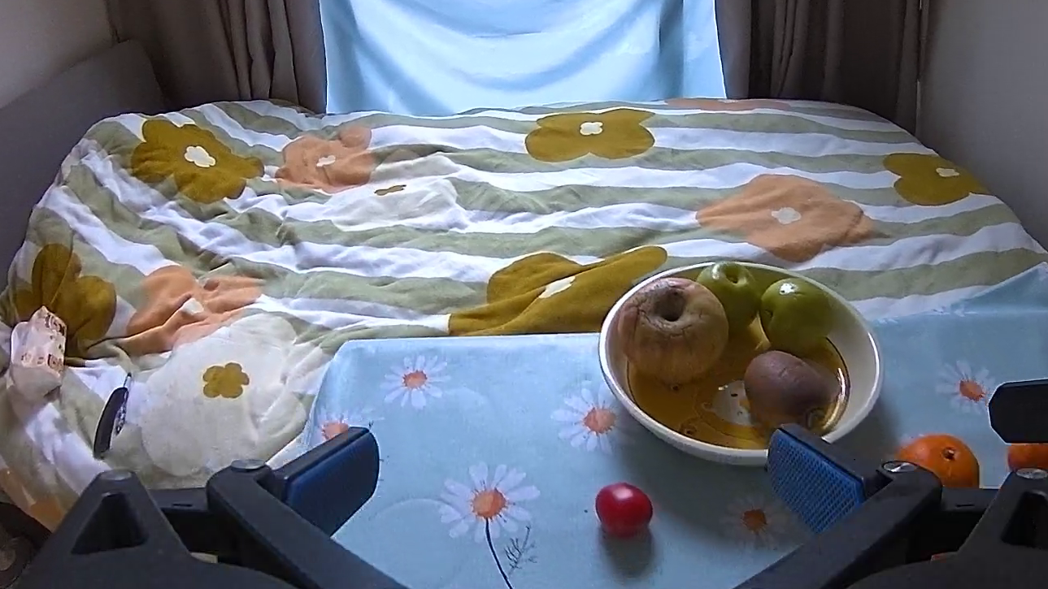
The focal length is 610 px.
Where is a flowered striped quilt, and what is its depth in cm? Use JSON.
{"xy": [461, 218], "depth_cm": 101.4}
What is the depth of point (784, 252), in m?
0.845
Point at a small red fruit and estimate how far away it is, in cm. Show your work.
Location: (624, 509)
Endpoints: (595, 511), (653, 511)
Size in the image = 653 - 595 = 58 px
True size ≈ 3.2 cm
Depth = focal length * true size / size in the image = 610 * 3.2 / 58 = 33.7 cm
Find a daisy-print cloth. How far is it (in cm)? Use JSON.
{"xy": [461, 422], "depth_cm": 40.9}
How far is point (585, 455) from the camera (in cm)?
37.9
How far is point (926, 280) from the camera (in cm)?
76.3
